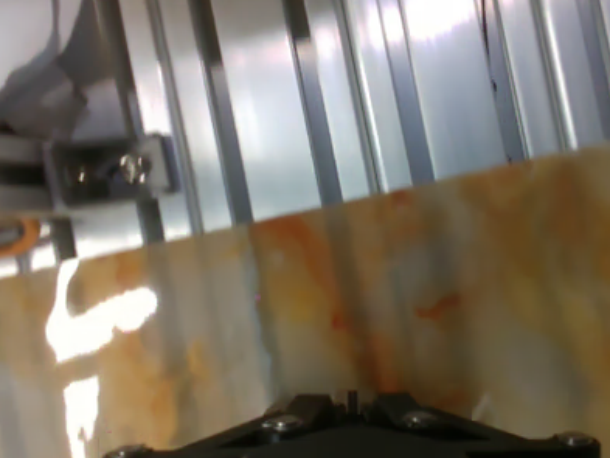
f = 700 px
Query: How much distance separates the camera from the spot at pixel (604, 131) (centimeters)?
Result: About 27.7 centimeters from the camera.
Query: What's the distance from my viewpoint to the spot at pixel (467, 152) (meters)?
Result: That's 0.287 meters.
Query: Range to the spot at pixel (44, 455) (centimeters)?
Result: I'd estimate 32.2 centimeters.
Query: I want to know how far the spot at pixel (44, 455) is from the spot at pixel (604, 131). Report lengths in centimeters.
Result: Roughly 27.7 centimeters.
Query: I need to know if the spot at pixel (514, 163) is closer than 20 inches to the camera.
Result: yes
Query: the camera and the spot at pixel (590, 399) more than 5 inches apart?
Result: yes
